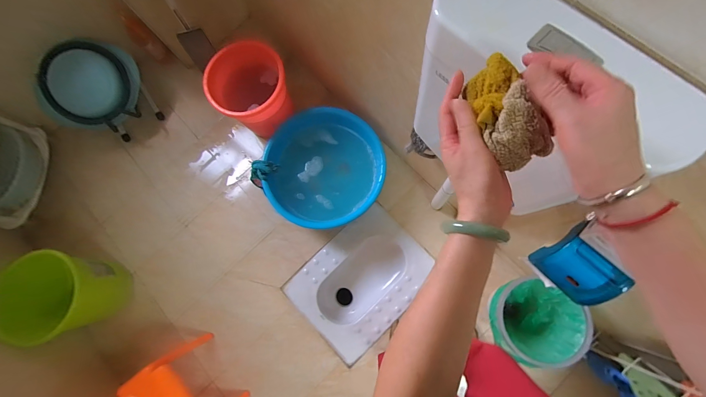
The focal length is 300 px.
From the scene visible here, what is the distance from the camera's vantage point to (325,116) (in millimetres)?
1240

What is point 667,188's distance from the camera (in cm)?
46.1

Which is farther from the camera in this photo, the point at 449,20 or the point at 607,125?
the point at 449,20

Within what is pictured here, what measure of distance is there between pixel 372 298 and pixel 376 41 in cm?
103.6

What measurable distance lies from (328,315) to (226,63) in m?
1.089

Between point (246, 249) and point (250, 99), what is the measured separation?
0.652 m

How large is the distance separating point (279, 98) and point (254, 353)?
3.489 ft

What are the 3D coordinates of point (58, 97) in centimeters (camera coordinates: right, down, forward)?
(-126.9, -43.5, 128.5)

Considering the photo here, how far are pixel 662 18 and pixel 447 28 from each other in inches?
8.74

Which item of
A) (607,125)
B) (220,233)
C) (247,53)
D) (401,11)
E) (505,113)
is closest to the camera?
(607,125)

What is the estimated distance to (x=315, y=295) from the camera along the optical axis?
49.35 inches

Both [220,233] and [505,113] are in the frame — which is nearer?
[505,113]

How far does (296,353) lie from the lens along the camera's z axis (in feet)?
4.032

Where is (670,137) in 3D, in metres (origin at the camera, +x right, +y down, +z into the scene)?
(0.353, -0.068, 0.332)

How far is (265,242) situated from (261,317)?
321 mm

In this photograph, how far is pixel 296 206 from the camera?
123.1 centimetres

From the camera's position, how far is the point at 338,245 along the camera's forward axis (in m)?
1.309

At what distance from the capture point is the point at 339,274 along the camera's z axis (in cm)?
133.3

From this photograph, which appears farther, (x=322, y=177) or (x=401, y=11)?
(x=322, y=177)

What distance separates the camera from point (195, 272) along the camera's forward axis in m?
1.285

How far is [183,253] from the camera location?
131.3cm

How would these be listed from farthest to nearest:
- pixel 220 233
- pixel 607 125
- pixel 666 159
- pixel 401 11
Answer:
1. pixel 220 233
2. pixel 401 11
3. pixel 666 159
4. pixel 607 125

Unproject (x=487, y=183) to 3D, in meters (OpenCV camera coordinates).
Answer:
(0.129, -0.014, 0.284)
